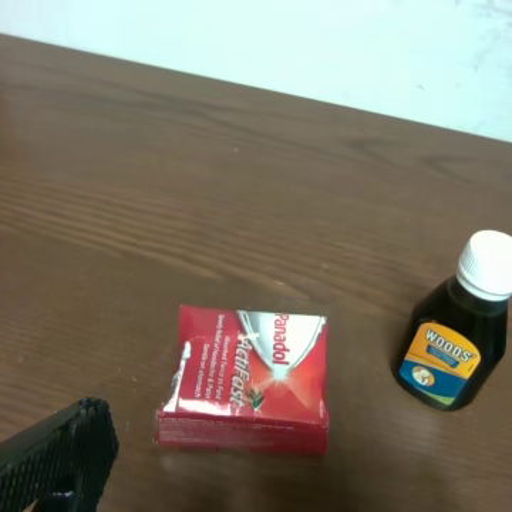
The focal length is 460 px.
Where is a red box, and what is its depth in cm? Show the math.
Pixel: (248, 390)
Endpoints: (175, 376), (324, 383)
Apparent size = sqrt((324 - 175)^2 + (383 - 376)^2) = 149 px
True size ≈ 7.6 cm
Distance from the camera = focal length * true size / apparent size = 460 * 7.6 / 149 = 23.5 cm
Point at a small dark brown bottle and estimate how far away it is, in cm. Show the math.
Pixel: (452, 353)
Endpoints: (431, 293), (505, 346)
Apparent size = sqrt((505 - 431)^2 + (346 - 293)^2) = 91 px
True size ≈ 4.7 cm
Distance from the camera = focal length * true size / apparent size = 460 * 4.7 / 91 = 23.8 cm
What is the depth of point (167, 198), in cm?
39.4
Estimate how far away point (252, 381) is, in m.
0.236
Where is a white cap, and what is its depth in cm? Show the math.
Pixel: (494, 263)
Endpoints: (478, 296), (508, 235)
Apparent size = sqrt((508 - 478)^2 + (296 - 235)^2) = 68 px
True size ≈ 3.4 cm
Distance from the camera = focal length * true size / apparent size = 460 * 3.4 / 68 = 23.0 cm
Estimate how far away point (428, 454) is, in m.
0.257
